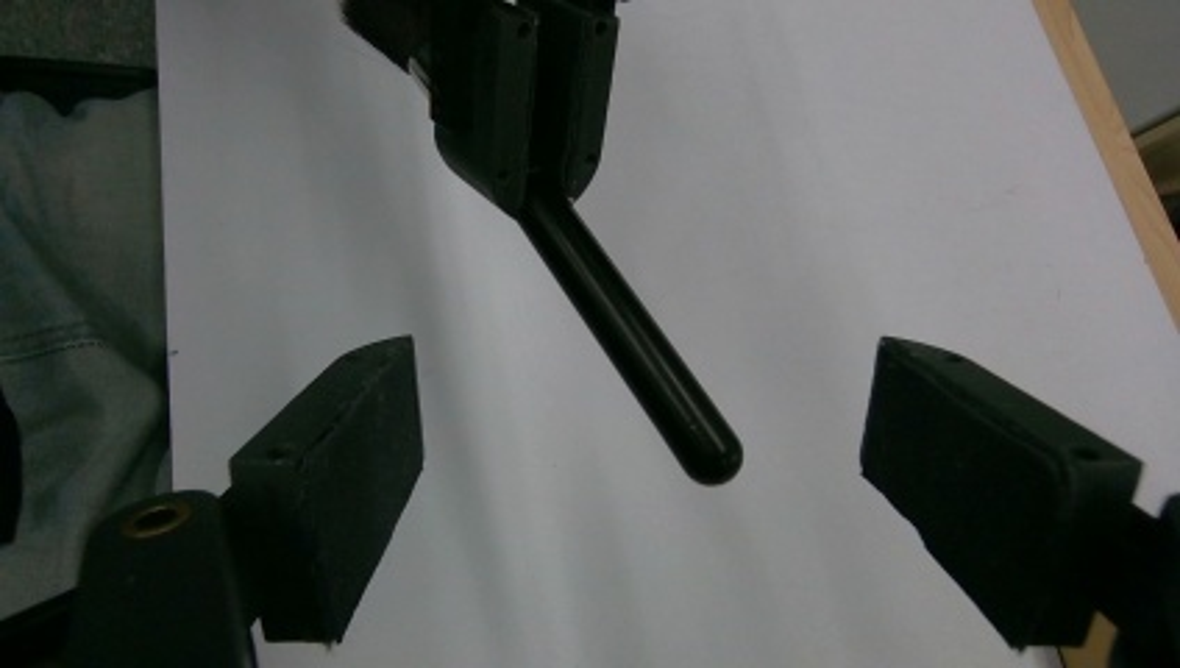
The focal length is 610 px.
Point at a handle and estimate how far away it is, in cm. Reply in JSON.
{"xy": [674, 399], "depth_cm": 11.2}
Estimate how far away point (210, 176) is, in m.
0.195
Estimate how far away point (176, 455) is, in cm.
16.9
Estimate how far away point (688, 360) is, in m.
0.235
